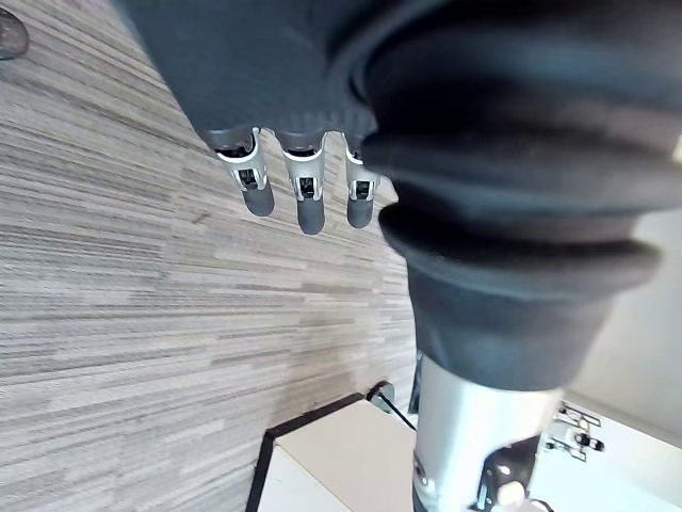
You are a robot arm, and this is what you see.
Query: Is the spot at pixel (541,245) in excess of 1 inch from the lens?
Result: yes
Query: So how far away from us is the spot at pixel (166,75) in this picture?
Result: about 3.0 inches
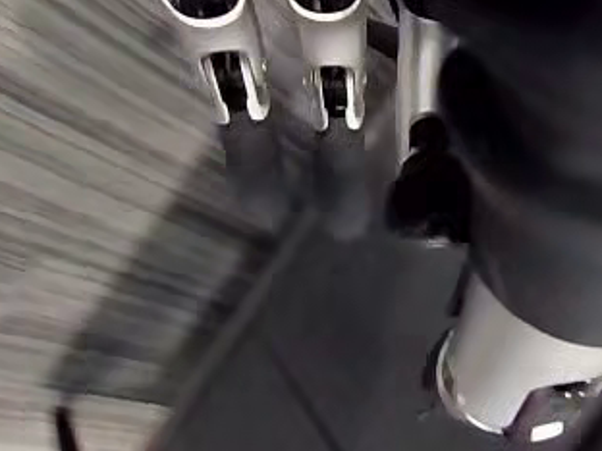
Query: Is the spot at pixel (471,43) in excess of 4 inches from the lens?
Result: no
Query: So how far away from us is the spot at pixel (49,184) in this picture?
Result: about 27.9 inches
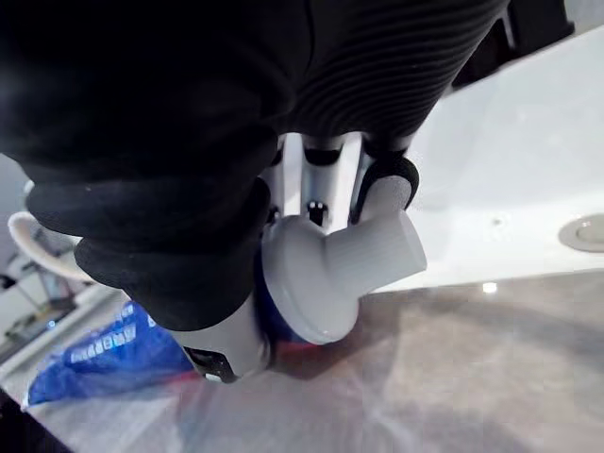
Query: Is the spot at pixel (588,337) in excess of 2 inches from the lens?
Result: yes
Query: So how far away from us is the spot at pixel (556,318) in this picture?
Result: about 4.4 inches
